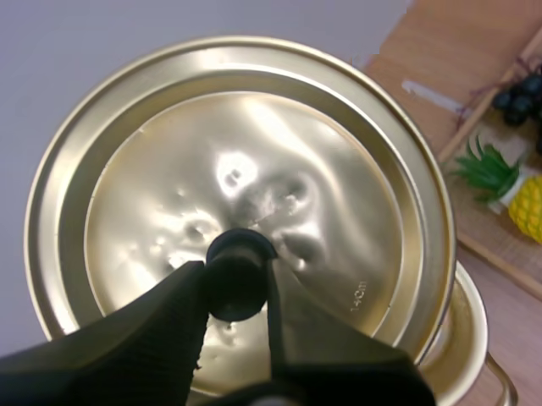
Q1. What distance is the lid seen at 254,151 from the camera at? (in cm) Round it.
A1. 15 cm.

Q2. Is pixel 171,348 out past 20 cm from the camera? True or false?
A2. False.

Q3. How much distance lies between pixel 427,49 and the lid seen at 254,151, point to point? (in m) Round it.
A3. 0.37 m.

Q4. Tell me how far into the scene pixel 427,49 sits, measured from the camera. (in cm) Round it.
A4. 41 cm.

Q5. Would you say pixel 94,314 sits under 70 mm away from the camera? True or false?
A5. False.

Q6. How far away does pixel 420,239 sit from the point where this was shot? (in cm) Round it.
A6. 14 cm.

